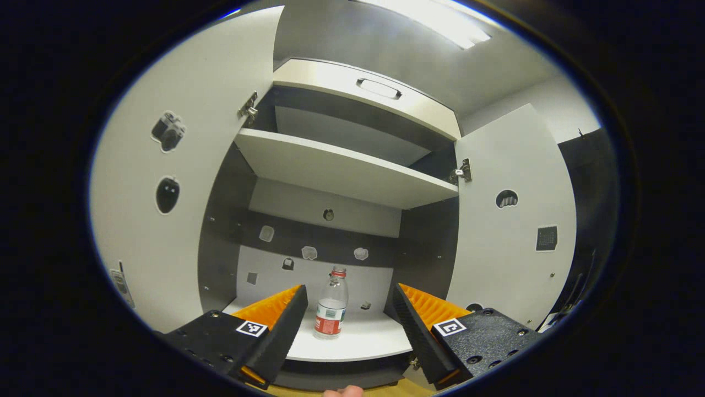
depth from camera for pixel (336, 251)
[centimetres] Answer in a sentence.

From the viewpoint of this photo, pixel (336, 251) is 49.5 centimetres away.

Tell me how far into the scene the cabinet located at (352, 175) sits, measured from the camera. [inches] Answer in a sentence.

The cabinet located at (352, 175) lies at roughly 14.5 inches from the camera.

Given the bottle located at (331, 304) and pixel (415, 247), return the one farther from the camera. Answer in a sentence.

Of the bottle located at (331, 304) and pixel (415, 247), the camera is farther from pixel (415, 247).

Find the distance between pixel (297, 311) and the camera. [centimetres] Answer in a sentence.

The depth of pixel (297, 311) is 10.7 centimetres.

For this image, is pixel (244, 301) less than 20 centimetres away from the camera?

No.

